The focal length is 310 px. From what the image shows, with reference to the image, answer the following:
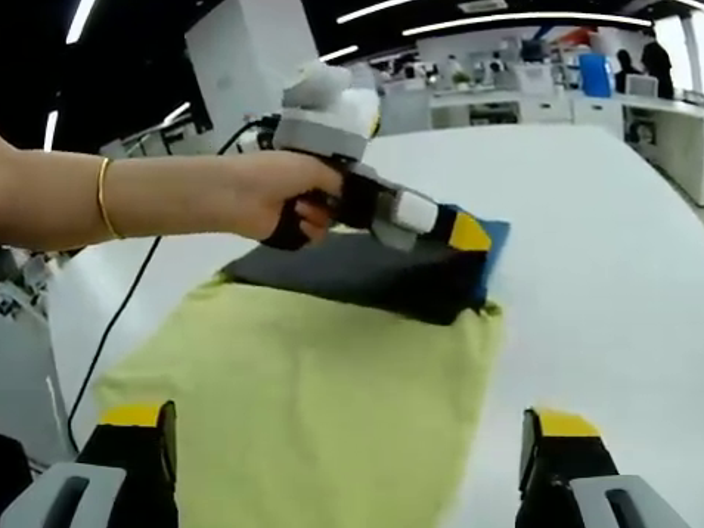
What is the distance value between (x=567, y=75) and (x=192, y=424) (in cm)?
641.4

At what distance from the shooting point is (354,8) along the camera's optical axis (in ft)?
12.617

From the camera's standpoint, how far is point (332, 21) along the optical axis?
415.1 cm

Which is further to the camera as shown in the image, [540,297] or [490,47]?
[490,47]

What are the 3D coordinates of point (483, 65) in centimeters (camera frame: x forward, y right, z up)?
(458.9, 245.8, 366.8)

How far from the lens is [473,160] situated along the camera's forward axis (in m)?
0.590

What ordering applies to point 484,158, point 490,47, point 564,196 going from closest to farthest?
point 564,196 < point 484,158 < point 490,47

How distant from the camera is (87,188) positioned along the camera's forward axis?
0.449 feet

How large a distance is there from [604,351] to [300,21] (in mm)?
3888

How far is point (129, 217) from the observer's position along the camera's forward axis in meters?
0.155

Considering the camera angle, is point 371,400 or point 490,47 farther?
point 490,47

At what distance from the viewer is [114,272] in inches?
25.13

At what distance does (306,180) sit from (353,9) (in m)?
5.510

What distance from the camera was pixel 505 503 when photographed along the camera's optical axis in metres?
0.104

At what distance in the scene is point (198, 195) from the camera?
17.0cm

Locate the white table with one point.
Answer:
(620,300)

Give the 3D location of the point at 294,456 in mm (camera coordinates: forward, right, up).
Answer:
(160, -34, -115)

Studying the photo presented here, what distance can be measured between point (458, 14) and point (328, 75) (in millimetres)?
6868

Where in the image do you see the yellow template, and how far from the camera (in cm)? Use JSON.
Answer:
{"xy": [312, 401], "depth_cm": 19.6}
